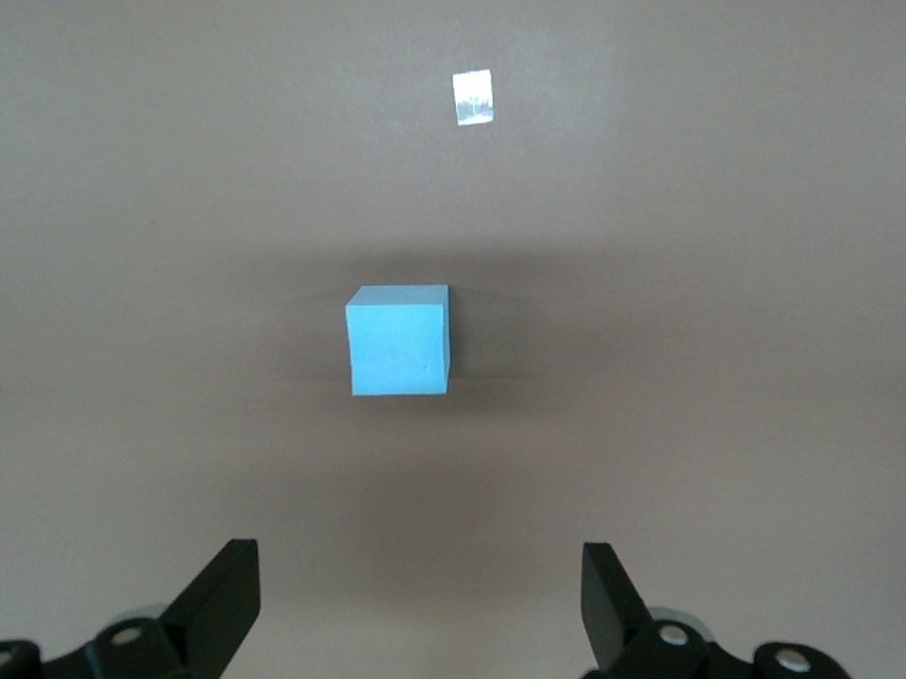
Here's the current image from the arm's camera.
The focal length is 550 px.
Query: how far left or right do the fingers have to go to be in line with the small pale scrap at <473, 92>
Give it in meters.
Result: Right: 0.020 m
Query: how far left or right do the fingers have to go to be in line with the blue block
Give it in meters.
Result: Left: 0.026 m
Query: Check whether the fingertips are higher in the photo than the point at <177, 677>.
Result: Yes
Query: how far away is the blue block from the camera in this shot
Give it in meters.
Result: 0.337 m
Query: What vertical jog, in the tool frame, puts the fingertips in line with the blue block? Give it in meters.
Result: Up: 0.060 m
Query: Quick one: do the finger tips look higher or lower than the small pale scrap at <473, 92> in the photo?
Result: Lower
